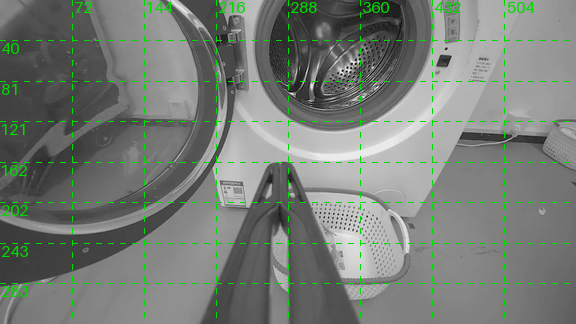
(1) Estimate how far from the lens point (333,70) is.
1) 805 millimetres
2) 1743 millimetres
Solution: 1
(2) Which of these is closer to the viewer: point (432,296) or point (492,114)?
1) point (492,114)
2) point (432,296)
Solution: 2
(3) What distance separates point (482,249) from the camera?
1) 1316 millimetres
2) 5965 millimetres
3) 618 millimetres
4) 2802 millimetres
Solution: 3
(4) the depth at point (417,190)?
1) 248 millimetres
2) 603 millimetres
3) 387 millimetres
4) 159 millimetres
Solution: 2
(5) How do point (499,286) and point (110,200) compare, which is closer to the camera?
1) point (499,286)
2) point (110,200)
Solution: 2
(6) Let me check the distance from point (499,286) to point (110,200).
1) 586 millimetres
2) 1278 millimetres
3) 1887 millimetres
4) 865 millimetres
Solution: 4
